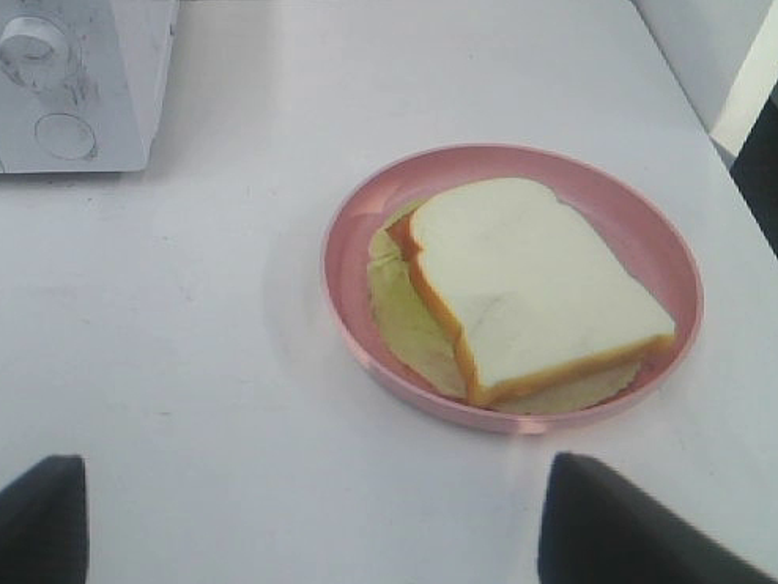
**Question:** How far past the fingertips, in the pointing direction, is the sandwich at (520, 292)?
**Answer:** 0.275 meters

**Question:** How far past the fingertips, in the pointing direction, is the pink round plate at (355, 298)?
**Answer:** 0.322 meters

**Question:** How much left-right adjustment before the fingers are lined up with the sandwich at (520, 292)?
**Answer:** right by 0.110 meters

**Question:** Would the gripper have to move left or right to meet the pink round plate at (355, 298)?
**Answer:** right

